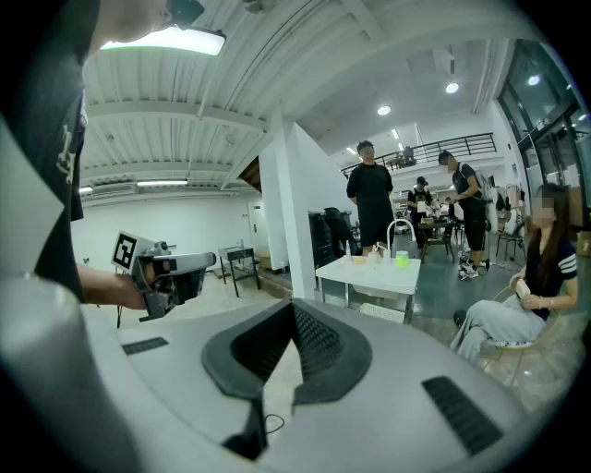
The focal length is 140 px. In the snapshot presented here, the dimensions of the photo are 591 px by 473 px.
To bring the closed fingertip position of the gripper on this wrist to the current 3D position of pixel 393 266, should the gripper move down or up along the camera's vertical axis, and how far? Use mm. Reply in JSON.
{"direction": "down", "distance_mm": 197}

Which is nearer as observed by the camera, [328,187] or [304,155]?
[304,155]

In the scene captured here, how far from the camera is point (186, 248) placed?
372.0 centimetres

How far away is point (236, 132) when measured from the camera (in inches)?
79.78

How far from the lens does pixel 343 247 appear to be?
200.0 centimetres

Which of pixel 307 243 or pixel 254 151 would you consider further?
pixel 254 151

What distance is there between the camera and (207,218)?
4181mm

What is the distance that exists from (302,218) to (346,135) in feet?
24.254

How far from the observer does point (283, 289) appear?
199.8 cm

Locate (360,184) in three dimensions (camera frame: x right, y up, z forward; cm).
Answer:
(79.9, 59.5, 153.5)

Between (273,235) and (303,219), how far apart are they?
0.991 meters

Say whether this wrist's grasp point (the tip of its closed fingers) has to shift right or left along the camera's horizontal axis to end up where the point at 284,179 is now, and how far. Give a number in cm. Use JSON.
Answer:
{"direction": "left", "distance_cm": 10.6}

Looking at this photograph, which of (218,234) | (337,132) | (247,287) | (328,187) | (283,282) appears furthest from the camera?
(337,132)

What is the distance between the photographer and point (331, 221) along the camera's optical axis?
195.3cm

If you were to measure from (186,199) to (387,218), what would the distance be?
516.0cm

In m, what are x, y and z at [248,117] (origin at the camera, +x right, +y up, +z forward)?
(-0.684, 1.761, 1.707)

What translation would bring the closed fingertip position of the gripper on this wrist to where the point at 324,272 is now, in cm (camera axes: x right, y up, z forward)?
(24.8, -24.9, 96.1)

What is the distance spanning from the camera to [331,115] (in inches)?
197.56

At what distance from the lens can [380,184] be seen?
1.424 metres

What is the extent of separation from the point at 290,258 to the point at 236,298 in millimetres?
1402

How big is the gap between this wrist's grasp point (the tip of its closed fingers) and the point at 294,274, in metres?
1.722

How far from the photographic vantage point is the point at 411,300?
1.992 feet

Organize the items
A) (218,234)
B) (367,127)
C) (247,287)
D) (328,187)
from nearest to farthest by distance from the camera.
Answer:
(247,287), (328,187), (218,234), (367,127)

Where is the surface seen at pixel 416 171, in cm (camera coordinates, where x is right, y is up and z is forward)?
(519.0, 264.1, 448.3)

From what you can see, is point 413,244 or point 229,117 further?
point 413,244

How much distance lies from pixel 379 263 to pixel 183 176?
447.4 cm

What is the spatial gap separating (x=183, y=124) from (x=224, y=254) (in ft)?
7.666
